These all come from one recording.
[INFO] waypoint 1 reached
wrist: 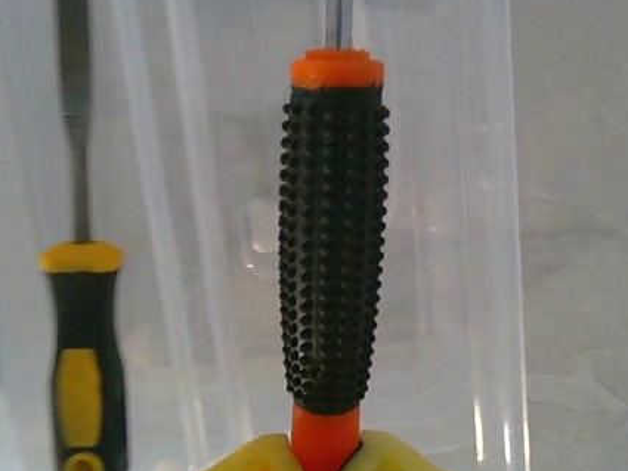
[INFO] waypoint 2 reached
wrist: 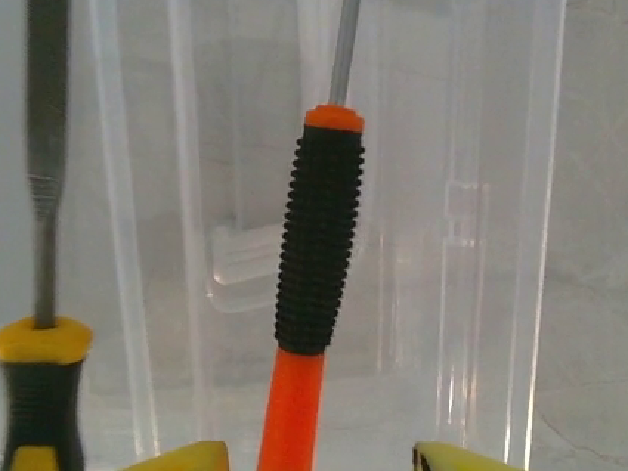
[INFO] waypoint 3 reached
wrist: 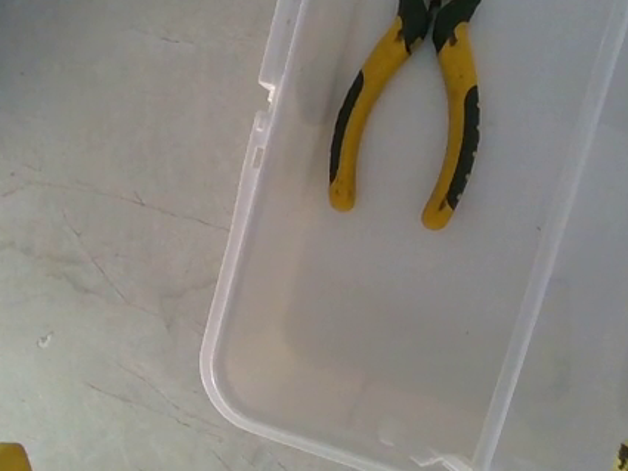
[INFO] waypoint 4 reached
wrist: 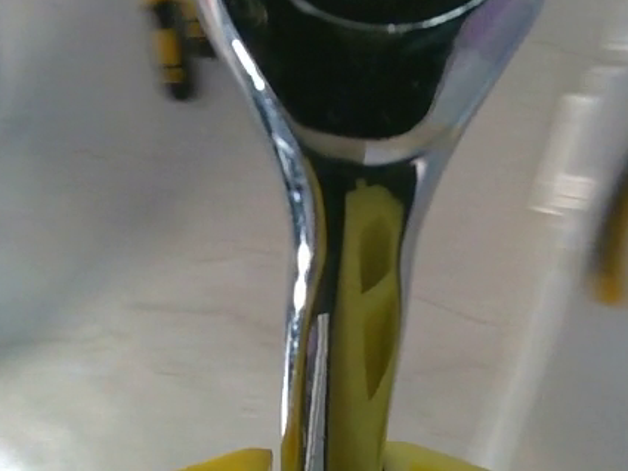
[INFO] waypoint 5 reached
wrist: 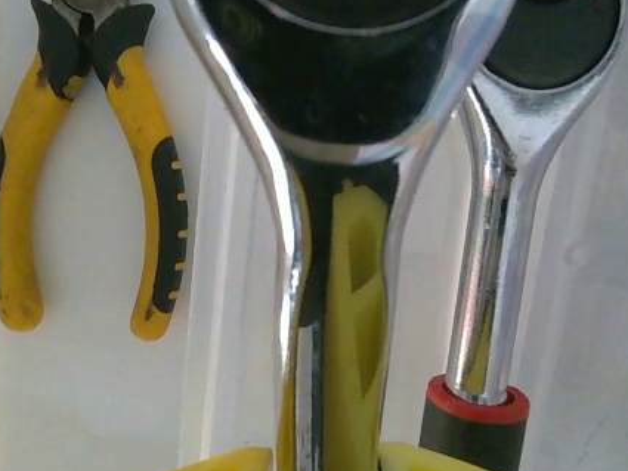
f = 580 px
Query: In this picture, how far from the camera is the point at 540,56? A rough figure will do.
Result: 87 millimetres
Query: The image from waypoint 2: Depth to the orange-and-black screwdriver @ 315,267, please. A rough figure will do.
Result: 108 millimetres
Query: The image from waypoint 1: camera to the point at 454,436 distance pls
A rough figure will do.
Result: 261 millimetres
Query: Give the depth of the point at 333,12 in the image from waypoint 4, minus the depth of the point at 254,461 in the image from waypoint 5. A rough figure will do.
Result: -24 millimetres
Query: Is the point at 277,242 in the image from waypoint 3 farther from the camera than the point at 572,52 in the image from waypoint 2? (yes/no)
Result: yes
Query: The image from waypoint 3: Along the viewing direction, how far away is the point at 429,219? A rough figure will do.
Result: 242 millimetres
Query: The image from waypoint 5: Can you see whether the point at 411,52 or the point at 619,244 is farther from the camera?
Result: the point at 619,244
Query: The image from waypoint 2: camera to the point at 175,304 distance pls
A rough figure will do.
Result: 229 millimetres
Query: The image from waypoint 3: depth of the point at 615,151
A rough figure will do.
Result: 235 millimetres
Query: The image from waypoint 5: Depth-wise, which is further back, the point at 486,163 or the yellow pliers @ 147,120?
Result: the yellow pliers @ 147,120
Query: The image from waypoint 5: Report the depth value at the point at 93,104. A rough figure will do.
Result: 172 millimetres
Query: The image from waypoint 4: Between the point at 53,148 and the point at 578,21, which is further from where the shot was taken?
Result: the point at 53,148
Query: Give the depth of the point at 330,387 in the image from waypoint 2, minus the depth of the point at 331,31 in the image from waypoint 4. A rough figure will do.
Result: 189 millimetres
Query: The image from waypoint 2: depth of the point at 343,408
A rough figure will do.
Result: 248 millimetres
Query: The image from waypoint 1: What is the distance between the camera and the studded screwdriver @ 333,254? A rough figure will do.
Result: 76 millimetres
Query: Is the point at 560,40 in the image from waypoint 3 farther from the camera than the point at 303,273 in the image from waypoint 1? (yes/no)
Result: yes
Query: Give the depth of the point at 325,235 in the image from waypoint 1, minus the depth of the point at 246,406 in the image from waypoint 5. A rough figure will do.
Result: -110 millimetres
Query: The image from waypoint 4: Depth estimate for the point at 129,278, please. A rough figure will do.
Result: 326 millimetres
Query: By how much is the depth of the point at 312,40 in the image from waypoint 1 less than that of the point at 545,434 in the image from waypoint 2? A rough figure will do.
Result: 35 millimetres
